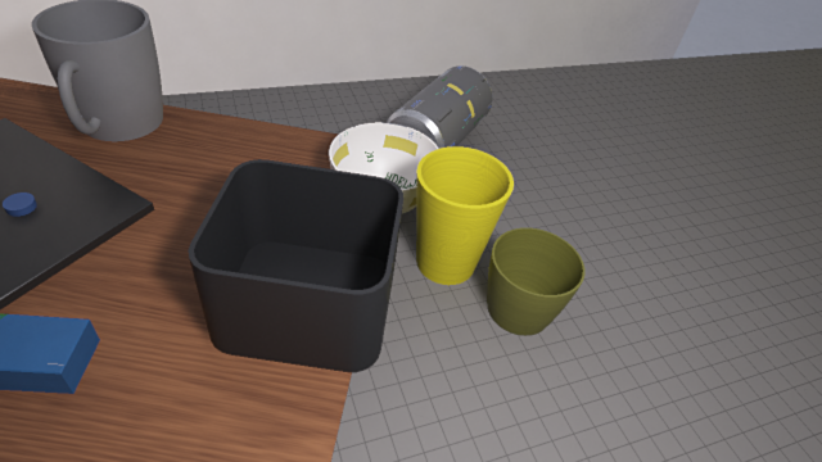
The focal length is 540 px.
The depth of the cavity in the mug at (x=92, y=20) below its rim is 4.0 inches.
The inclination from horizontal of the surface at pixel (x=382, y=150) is 65 deg.
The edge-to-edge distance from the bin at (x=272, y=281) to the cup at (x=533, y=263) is 2.7 inches.
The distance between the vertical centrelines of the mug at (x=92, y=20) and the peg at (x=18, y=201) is 5.8 inches.
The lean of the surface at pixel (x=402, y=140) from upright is 10 deg.
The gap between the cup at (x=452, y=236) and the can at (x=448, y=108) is 2.9 inches.
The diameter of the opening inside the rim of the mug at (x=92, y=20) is 3.4 inches.
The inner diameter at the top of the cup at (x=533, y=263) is 2.5 inches.
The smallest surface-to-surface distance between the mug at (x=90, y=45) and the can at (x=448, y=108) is 8.7 inches.
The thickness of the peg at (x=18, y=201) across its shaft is 0.8 inches.
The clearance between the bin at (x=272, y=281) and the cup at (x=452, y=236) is 0.5 inches.
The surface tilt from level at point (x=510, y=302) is 83 deg.
